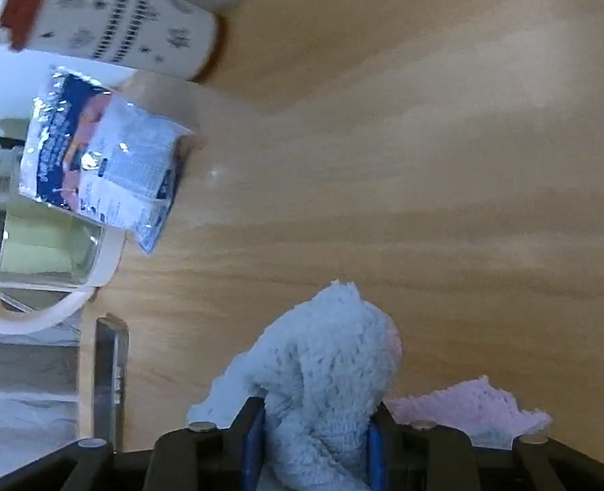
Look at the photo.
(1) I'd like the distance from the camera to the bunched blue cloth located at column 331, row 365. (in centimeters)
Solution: That's 11.7 centimeters.
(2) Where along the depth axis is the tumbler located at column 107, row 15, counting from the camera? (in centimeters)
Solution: It's 34.0 centimeters away.
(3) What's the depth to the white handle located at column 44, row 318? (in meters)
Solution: Looks like 0.564 meters.
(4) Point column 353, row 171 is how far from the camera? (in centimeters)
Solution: Looks like 27.9 centimeters.
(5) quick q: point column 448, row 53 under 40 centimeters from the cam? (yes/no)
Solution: Yes.
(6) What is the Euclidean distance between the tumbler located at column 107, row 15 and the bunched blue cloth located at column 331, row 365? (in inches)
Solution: Roughly 13.4 inches.
